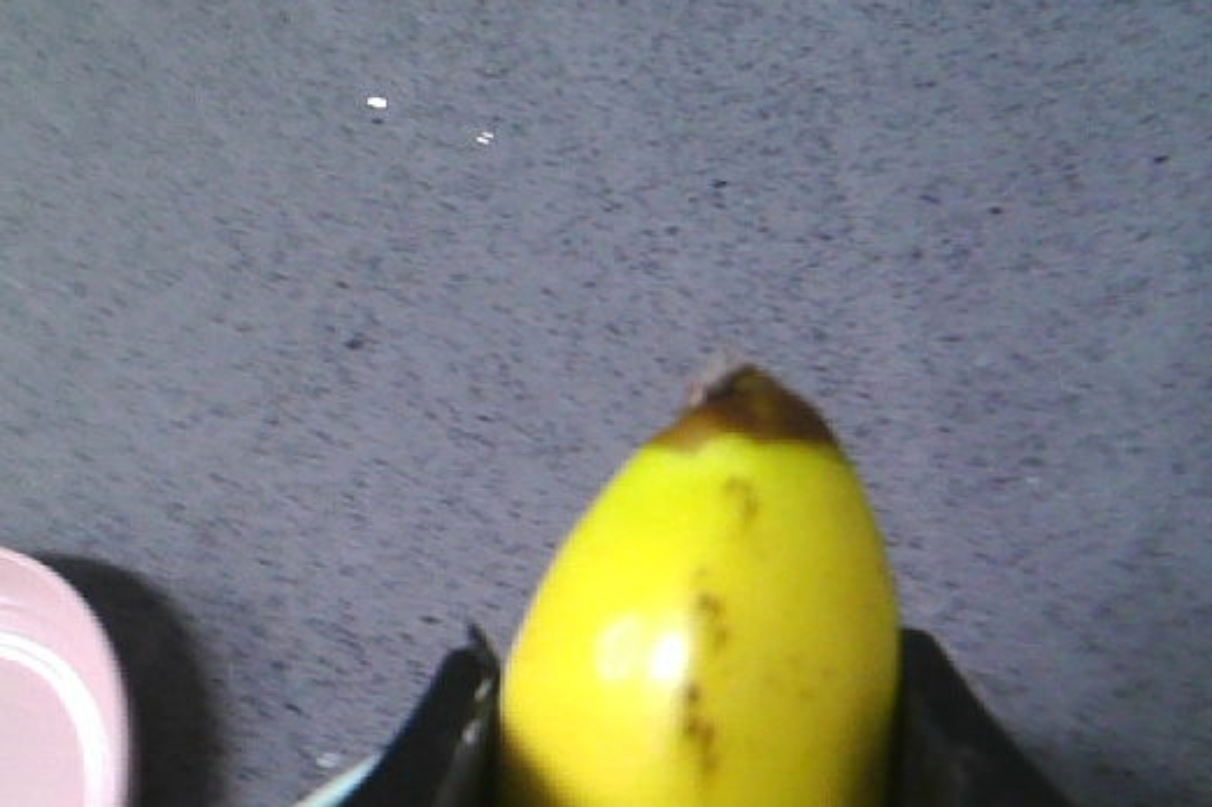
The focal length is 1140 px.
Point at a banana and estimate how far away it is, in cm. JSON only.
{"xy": [703, 668], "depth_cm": 8.3}
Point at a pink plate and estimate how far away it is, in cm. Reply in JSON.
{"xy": [10, 729], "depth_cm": 35.1}
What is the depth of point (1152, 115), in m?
0.355
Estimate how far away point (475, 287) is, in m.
0.400
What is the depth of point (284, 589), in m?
0.355
